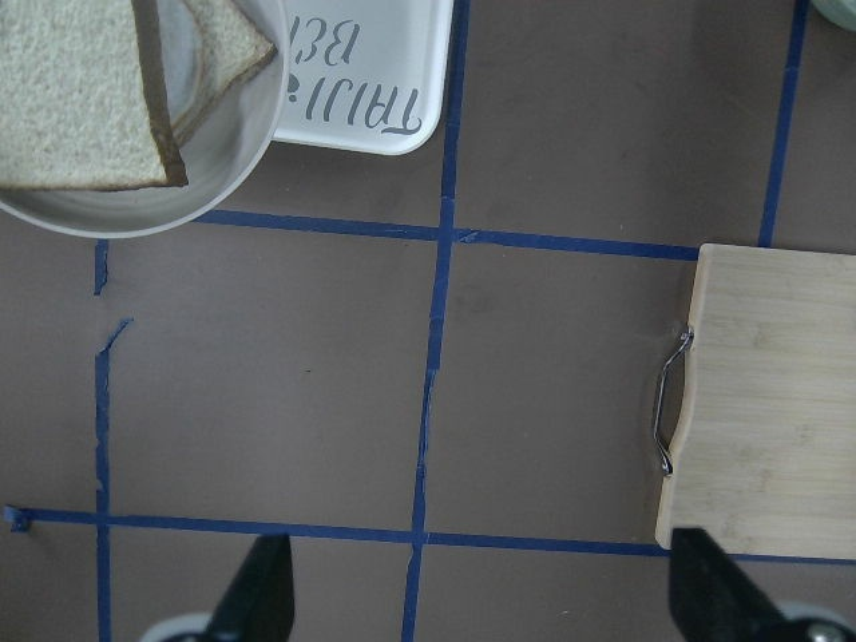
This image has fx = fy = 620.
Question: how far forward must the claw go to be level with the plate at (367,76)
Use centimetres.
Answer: 29.1 centimetres

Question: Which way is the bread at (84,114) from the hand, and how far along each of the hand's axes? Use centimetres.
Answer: 17.3 centimetres left / 13.9 centimetres up / 14.3 centimetres forward

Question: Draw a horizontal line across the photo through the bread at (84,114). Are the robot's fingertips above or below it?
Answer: below

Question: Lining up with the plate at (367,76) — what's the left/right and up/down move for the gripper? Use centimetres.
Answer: 5.7 centimetres left / 19.5 centimetres up

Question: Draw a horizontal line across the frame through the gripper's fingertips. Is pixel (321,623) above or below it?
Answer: below

